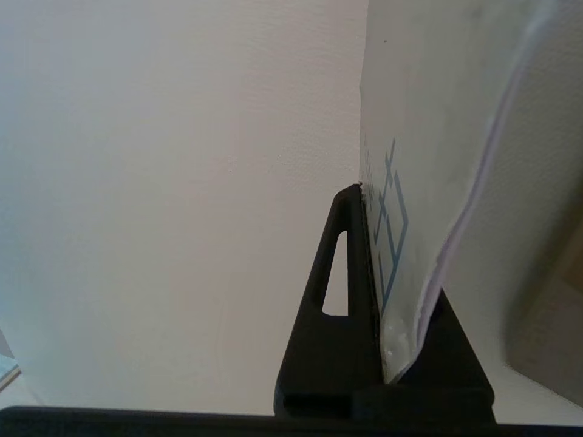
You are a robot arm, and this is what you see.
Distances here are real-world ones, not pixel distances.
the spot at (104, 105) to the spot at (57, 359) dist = 56.1 centimetres
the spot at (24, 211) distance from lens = 45.7 centimetres
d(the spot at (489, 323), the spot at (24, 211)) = 48.5 centimetres
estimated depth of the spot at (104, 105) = 26.0 centimetres
